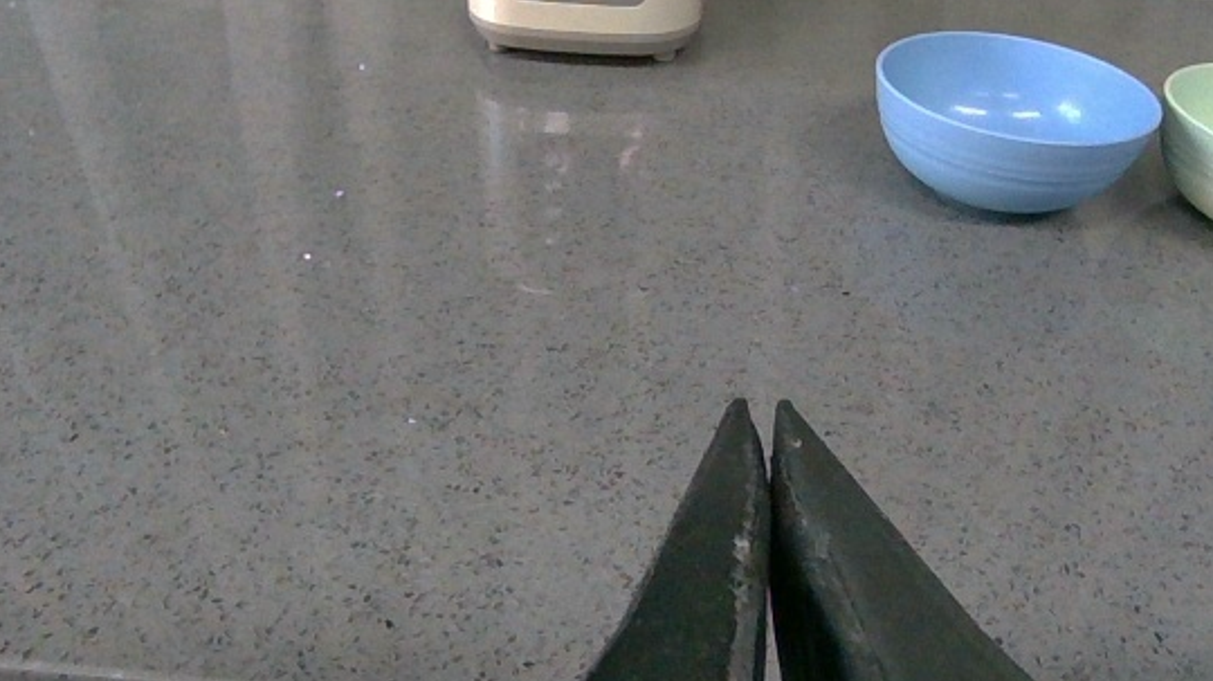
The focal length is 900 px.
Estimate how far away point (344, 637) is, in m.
0.234
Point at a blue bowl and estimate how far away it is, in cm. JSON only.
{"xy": [1036, 109], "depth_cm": 47.6}
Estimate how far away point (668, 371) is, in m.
0.328
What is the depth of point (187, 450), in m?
0.287
